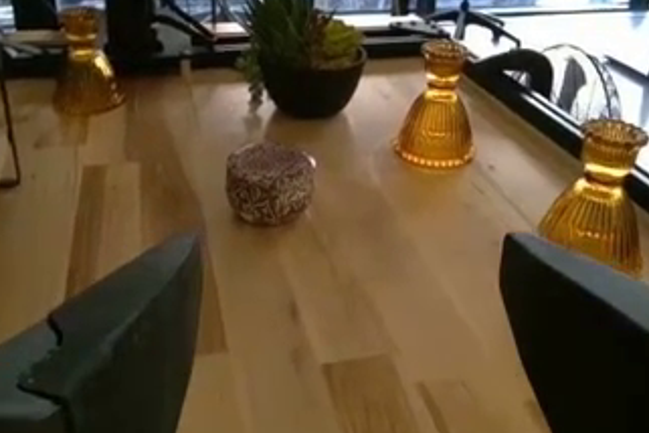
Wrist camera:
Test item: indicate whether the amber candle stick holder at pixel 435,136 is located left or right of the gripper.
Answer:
Right
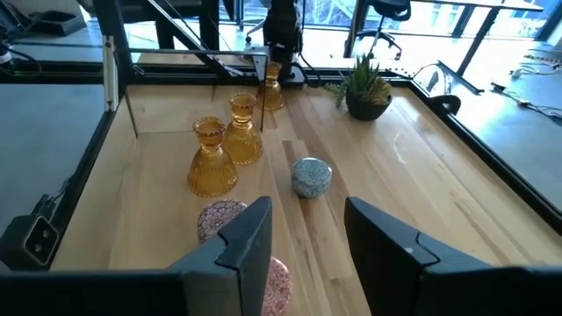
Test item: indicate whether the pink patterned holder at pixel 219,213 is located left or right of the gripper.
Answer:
Left
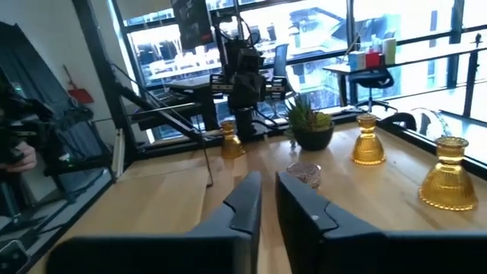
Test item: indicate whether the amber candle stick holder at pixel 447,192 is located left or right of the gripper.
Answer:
Right
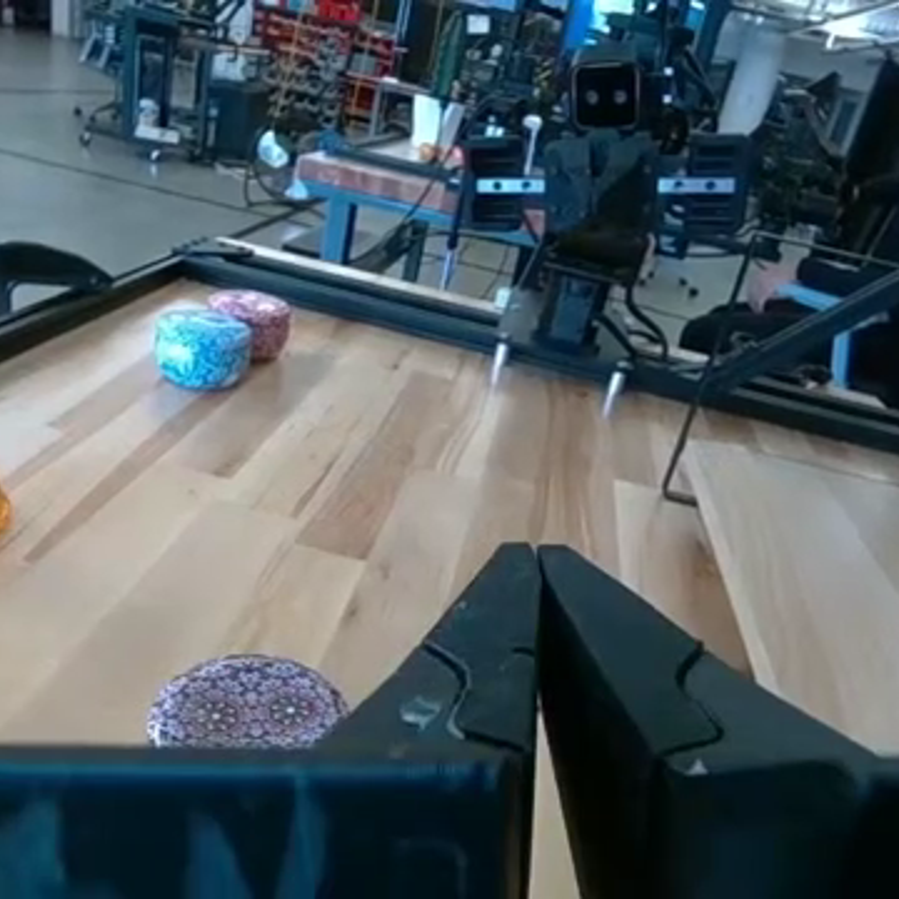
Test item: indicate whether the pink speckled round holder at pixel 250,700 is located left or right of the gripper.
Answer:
Left
